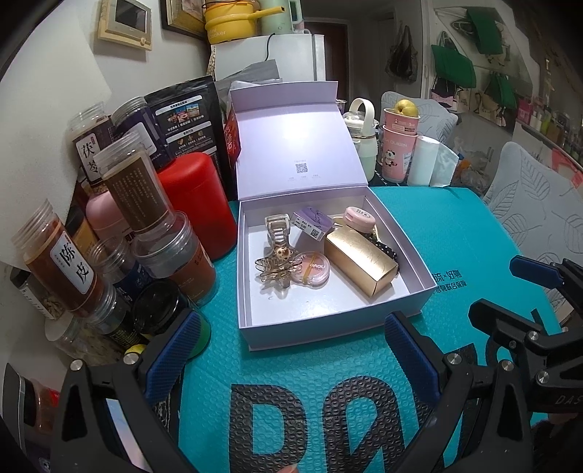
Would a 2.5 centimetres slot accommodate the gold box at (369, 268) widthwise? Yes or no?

No

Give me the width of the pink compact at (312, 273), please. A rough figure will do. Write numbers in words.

Four centimetres

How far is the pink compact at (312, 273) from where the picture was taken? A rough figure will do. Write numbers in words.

Thirty centimetres

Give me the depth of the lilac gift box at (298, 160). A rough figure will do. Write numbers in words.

Thirty-seven centimetres

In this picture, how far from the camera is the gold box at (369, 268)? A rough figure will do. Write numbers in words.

Twenty-six centimetres

